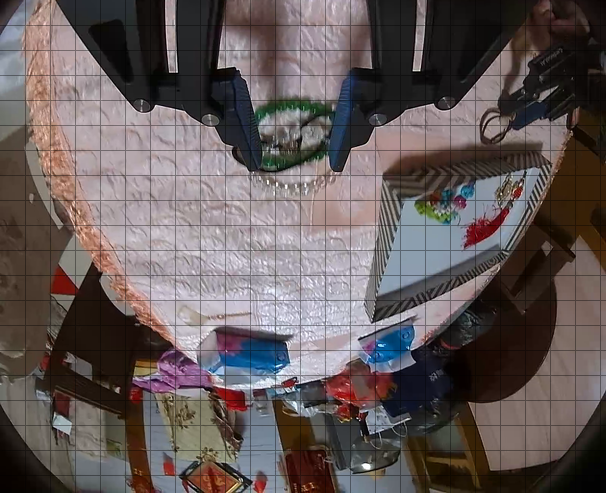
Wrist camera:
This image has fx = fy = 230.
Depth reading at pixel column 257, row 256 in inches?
Approximately 8.8 inches
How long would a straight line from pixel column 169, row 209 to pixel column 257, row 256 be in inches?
Approximately 3.7 inches
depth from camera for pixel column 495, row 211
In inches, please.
Approximately 10.8 inches
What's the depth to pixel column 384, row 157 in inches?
Approximately 7.0 inches
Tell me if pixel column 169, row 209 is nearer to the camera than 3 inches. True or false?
False
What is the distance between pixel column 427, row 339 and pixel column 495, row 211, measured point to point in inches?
Approximately 25.2 inches
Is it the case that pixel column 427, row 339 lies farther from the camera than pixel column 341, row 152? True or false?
True
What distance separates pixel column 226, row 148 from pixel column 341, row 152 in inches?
Approximately 3.5 inches
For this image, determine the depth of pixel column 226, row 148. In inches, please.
Approximately 5.8 inches
